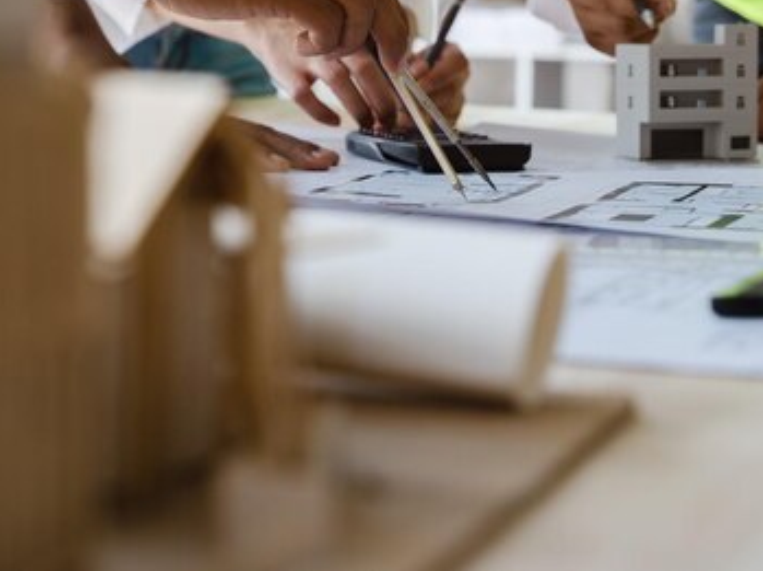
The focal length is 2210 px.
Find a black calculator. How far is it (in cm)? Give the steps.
Location: (423, 156)
Endpoints: (346, 145), (530, 156)
Size in the image = √((530 - 346)² + (156 - 145)²) = 184 px
Physical size ≈ 14.3 cm
Distance from the camera = focal length · physical size / size in the image = 2210 · 14.3 / 184 = 171.8 cm
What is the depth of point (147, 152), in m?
0.982
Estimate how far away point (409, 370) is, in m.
1.054
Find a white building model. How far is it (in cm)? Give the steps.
Location: (689, 97)
Endpoints: (617, 123), (757, 75)
Size in the image = √((757 - 617)² + (123 - 75)²) = 148 px
Physical size ≈ 12.4 cm
Distance from the camera = focal length · physical size / size in the image = 2210 · 12.4 / 148 = 185.2 cm
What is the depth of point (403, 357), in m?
1.054
